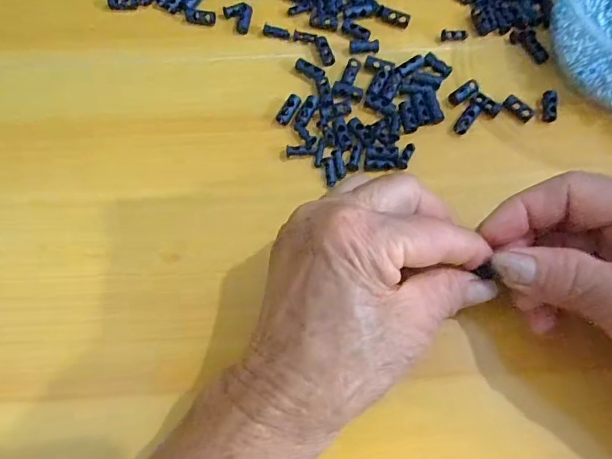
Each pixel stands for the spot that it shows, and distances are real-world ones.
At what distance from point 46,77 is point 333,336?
246mm

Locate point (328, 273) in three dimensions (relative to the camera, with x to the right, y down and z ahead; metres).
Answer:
(0.008, 0.016, 0.166)

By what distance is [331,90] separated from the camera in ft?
0.891

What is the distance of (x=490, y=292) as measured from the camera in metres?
0.208

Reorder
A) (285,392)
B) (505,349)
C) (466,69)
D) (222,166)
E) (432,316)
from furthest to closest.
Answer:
(466,69)
(222,166)
(505,349)
(432,316)
(285,392)

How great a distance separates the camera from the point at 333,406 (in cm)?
16.0

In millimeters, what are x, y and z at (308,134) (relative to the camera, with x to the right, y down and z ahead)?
(1, -55, 263)

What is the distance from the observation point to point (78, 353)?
8.63 inches

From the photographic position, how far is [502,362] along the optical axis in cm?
21.6

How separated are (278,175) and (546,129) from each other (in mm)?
161

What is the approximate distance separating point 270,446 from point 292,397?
1.8 cm

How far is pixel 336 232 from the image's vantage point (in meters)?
0.168

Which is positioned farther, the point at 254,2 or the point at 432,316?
the point at 254,2

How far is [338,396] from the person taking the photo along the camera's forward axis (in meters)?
0.159

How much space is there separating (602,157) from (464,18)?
0.122 m

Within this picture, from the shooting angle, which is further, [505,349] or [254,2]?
[254,2]

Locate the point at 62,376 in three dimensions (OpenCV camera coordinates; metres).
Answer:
(-0.115, 0.069, 0.215)

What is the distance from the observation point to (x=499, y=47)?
290 millimetres

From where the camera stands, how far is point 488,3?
29.9 cm

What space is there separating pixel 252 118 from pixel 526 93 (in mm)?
167

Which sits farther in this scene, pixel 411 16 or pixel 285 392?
pixel 411 16

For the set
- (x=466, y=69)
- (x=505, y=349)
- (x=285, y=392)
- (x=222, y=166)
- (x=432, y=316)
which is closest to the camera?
(x=285, y=392)

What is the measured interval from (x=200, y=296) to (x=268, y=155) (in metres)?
0.088
